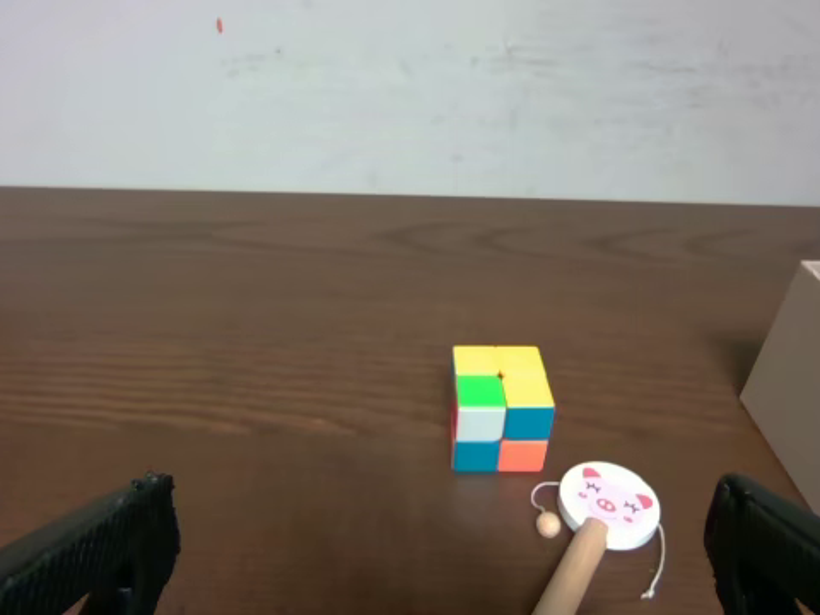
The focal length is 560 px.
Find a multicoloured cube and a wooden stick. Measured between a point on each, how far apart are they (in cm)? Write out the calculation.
Multicoloured cube: pixel (504, 409), depth ≈ 27.9 cm
Wooden stick: pixel (573, 574), depth ≈ 24.5 cm
Gap across the image ≈ 7.3 cm
Depth gap = 27.9 − 24.5 = 3.4 cm
Total distance = √(gap across the image² + depth gap²) = √(7.3² + 3.4²) = 8.1 cm
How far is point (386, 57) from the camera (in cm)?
53.9
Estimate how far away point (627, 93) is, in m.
0.555
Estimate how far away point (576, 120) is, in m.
0.571
